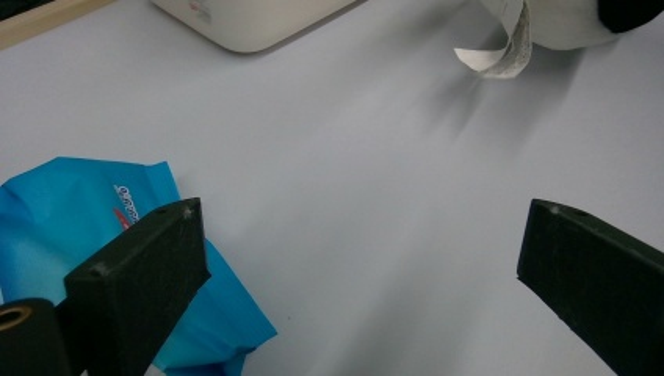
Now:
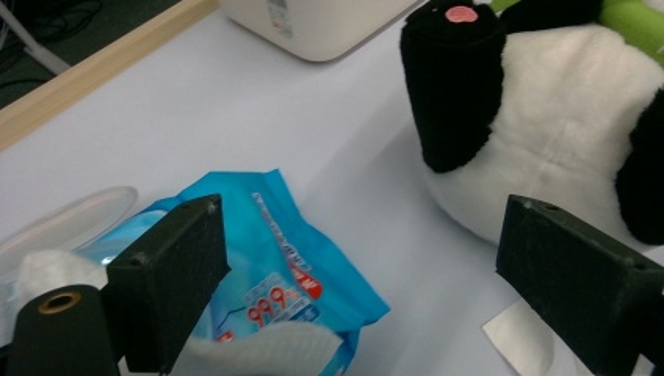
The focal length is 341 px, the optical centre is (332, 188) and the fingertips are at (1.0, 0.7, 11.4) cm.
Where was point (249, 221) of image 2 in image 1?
[94, 219]
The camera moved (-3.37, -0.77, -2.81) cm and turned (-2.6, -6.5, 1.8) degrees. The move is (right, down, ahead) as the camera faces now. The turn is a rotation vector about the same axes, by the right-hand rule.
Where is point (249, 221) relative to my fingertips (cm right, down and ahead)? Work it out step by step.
Same point in image 1: (94, 219)
Lens distortion: small
Corrected for the turn = (94, 219) rotated by (2.6, 6.5, -1.8) degrees = (149, 208)
Parallax in x = 149 - 249 = -100 px
Pixels from centre = 149 - 332 = -183 px
Depth = (focal length * move right - pixels from centre * move ahead) / parallax = (341 * (-3.37) - (-183) * (-2.81)) / (-100) = (-1149.17 - 514.23) / (-100) = -1663.4 / (-100) = 16.6 cm
Right of the camera = (x - centre x) * depth / focal length = (249 - 332) * 16.6 / 341 = -4.0 cm
Down from the camera = (y - centre y) * depth / focal length = (221 - 188) * 16.6 / 341 = 1.6 cm
From the fingertips = (right, down, depth) - fingertips = (-4.0, 1.6, 16.6) - (1.0, 0.7, 11.4) = (-5.0, 0.9, 5.2) cm
If I closed now, would that point be between the fingertips? no
